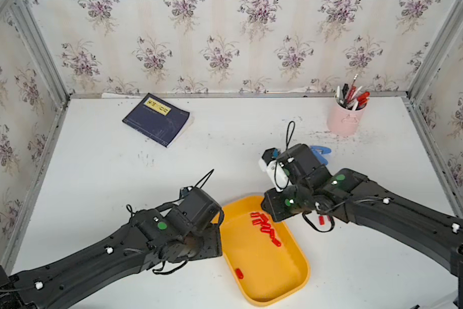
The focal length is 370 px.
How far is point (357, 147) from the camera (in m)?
1.105
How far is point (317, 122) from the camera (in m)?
1.165
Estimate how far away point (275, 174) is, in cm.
74.5
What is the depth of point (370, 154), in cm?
109.2
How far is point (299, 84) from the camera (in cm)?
124.6
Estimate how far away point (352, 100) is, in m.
1.087
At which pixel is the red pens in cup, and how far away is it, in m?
(351, 96), 1.086 m
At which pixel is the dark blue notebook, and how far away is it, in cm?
(165, 122), 114.1 cm
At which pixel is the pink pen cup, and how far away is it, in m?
(341, 123), 1.076 m
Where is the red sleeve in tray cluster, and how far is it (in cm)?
(259, 219), 94.4 cm
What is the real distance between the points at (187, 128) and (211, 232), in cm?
46.3
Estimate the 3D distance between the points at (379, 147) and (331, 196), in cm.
58.2
